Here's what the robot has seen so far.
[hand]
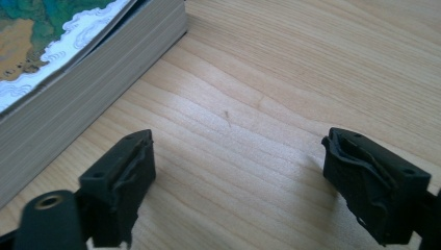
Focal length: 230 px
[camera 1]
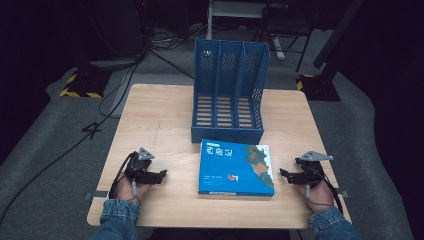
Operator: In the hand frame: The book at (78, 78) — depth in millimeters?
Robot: ~95 mm
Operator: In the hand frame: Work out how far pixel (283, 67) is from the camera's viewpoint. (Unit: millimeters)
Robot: ~134 mm
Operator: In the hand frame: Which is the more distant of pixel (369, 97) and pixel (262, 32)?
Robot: pixel (262, 32)
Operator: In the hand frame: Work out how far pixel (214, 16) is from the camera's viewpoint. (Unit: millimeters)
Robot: ~157 mm
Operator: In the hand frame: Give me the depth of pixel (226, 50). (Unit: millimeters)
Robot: ~140 mm
